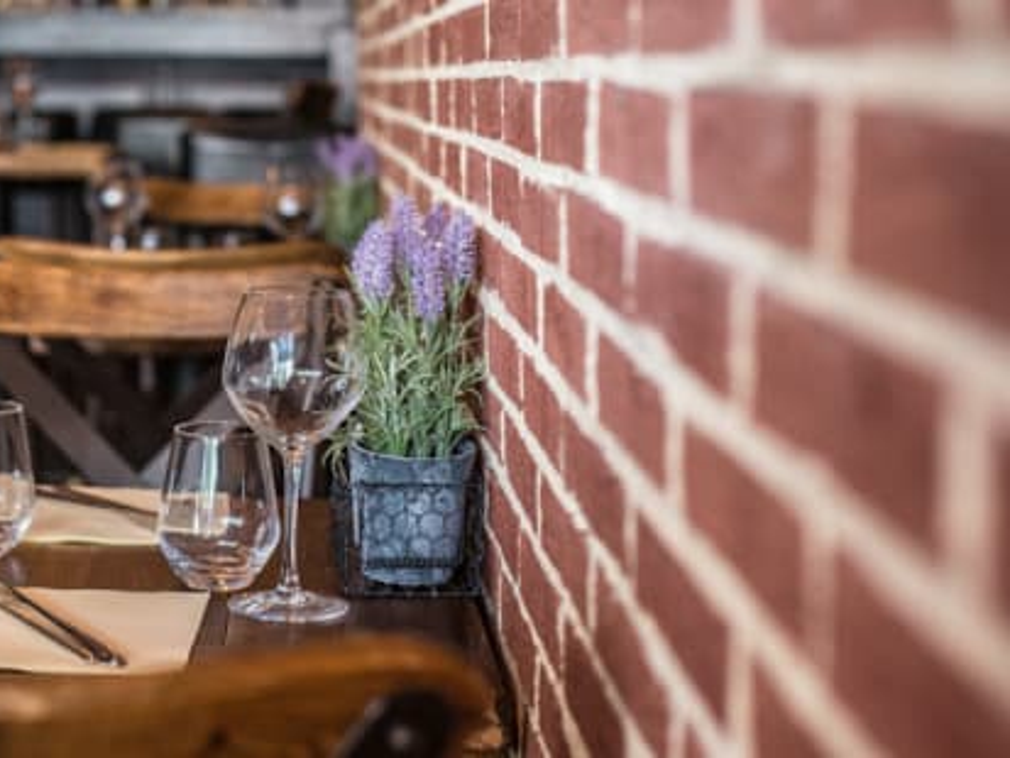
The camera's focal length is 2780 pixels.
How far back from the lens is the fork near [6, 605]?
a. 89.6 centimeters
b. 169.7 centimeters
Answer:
b
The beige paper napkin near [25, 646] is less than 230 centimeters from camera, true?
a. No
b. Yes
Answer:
b
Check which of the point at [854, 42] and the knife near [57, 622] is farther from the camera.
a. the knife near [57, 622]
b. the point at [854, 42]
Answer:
a
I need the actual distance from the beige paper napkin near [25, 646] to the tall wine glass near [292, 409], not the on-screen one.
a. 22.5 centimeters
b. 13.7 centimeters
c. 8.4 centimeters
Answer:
a
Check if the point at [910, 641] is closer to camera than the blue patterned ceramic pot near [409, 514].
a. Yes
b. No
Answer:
a
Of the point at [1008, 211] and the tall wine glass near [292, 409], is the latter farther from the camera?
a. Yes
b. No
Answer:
a
